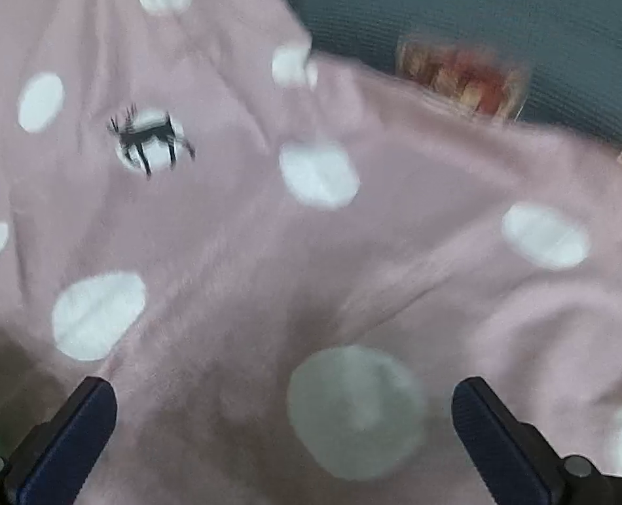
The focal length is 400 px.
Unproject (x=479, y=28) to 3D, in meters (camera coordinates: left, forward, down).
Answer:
(-0.162, 0.316, -0.213)

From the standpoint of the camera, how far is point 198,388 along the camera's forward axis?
169mm

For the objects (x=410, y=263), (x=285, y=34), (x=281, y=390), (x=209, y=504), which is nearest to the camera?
(x=209, y=504)

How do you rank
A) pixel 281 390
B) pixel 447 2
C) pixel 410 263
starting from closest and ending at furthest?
pixel 281 390 < pixel 410 263 < pixel 447 2

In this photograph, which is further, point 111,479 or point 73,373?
point 73,373

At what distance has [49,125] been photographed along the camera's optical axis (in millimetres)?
345

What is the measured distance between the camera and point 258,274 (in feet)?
0.735

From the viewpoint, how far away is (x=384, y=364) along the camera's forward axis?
0.586 feet

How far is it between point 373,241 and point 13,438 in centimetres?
24.6

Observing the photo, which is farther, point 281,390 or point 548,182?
point 548,182

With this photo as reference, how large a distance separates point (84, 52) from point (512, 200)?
17.17 inches

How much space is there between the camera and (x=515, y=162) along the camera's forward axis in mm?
305

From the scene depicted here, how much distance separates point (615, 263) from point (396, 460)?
0.209m

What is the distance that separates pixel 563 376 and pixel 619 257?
130mm

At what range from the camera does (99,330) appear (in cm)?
20.0

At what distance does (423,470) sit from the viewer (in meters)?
0.138

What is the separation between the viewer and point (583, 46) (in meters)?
0.272

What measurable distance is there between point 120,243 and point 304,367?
0.162 m

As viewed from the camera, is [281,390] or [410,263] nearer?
[281,390]

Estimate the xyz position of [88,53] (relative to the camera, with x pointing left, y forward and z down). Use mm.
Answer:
(234, 344, -217)

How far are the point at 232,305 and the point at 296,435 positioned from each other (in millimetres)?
80

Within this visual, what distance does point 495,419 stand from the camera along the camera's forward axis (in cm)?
8.5

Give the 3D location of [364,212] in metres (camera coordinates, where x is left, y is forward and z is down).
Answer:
(-0.036, 0.271, -0.027)
